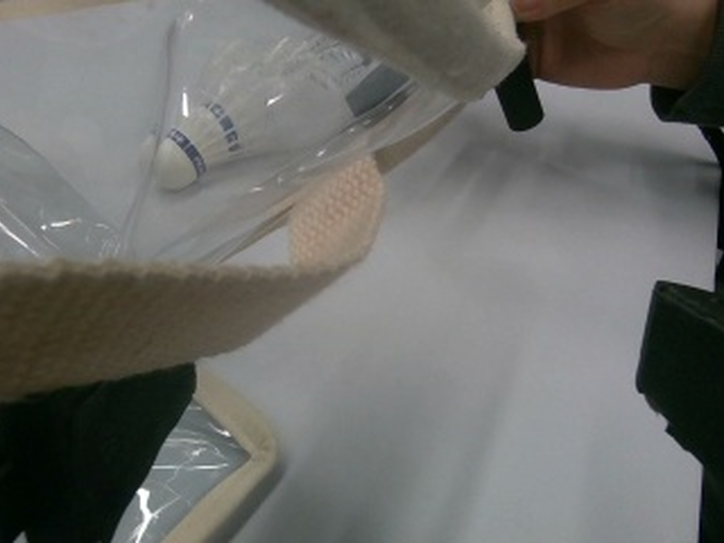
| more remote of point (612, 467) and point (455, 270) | point (455, 270) |
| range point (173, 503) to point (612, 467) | 15.0 centimetres |
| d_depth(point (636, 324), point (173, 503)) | 9.4 centimetres |
